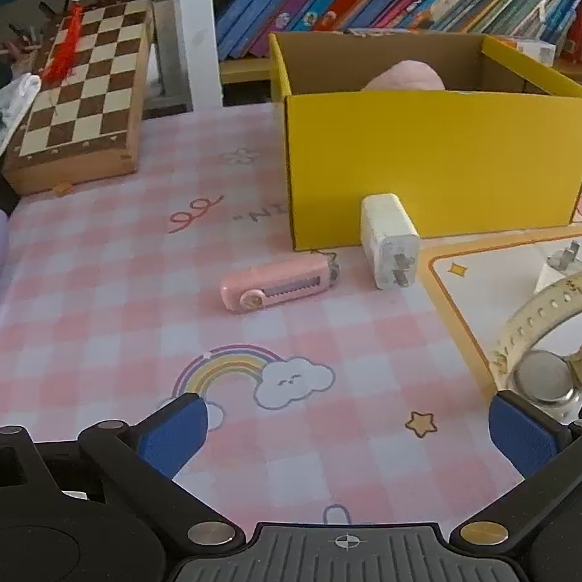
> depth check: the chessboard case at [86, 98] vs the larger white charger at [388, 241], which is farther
the chessboard case
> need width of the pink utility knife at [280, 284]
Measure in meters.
about 0.027 meters
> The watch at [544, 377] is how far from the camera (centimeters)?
about 23.7 centimeters
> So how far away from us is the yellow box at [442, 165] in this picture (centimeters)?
about 31.2 centimeters
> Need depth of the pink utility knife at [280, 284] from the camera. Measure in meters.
about 0.288 meters
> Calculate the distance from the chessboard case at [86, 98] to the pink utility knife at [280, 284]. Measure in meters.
about 0.335 meters
